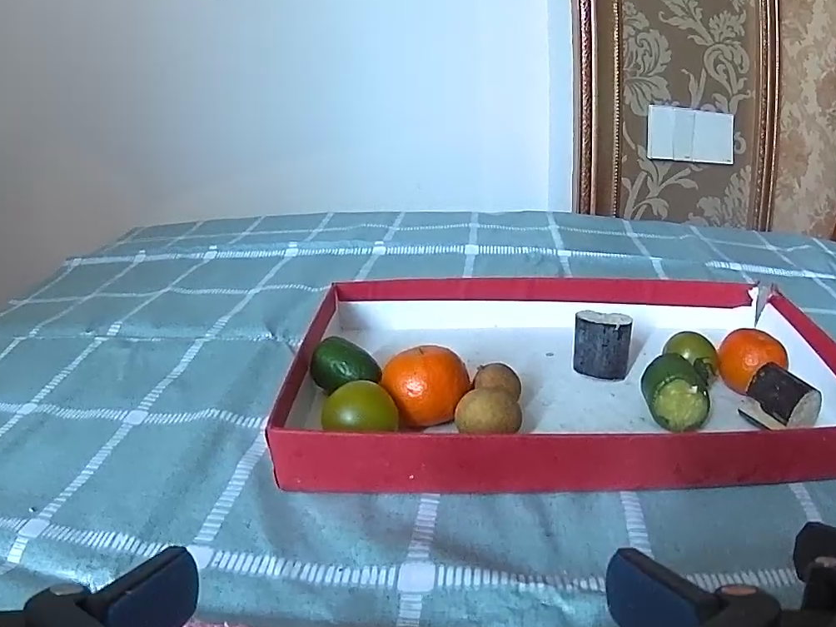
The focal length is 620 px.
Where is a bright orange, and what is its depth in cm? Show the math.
Position in the image: (426, 380)
Edge pixels: (407, 349), (449, 420)
Size in pixels = √((449 - 407)² + (420 - 349)²) = 82 px
Physical size ≈ 4.1 cm
Depth = focal length × physical size / size in pixels = 620 × 4.1 / 82 = 31.0 cm
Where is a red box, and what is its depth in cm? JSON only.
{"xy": [510, 319], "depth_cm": 41.9}
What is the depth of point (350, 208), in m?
0.964
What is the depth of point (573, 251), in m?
0.577
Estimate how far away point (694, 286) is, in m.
0.406
